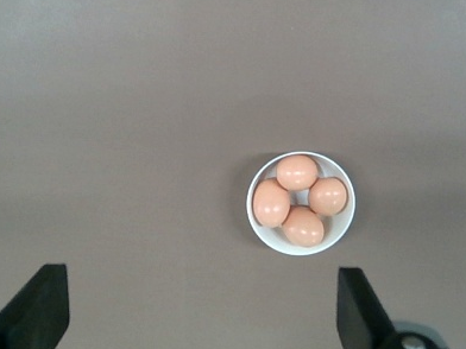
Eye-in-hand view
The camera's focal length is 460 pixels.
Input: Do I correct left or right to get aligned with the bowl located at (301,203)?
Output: right
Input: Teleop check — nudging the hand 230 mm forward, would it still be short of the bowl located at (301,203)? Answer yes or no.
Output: Yes
